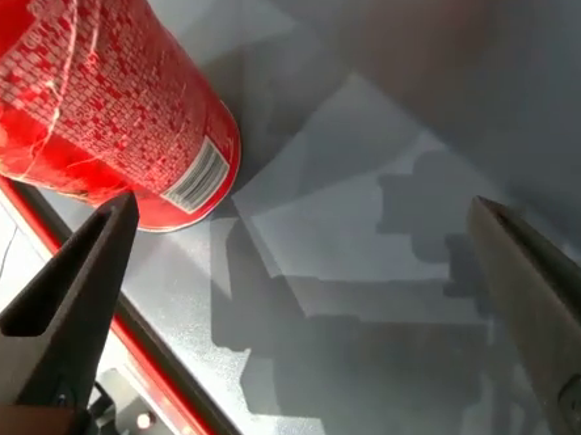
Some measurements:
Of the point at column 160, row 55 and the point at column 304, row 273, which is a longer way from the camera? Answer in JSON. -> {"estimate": "point at column 304, row 273"}
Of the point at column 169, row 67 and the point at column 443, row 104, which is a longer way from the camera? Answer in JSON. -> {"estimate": "point at column 443, row 104"}
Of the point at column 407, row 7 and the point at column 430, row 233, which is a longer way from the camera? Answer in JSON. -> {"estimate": "point at column 407, row 7"}
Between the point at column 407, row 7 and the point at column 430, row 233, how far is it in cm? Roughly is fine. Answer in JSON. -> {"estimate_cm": 12}
